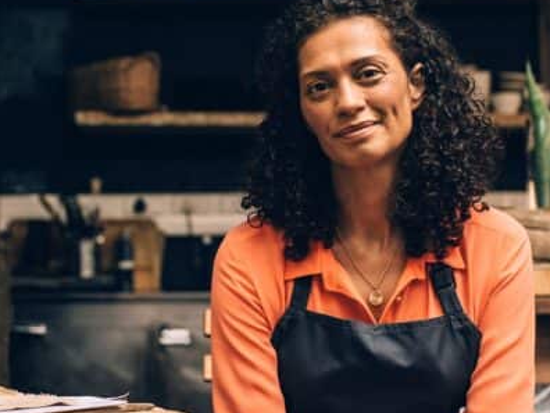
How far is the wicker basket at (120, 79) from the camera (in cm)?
477.3
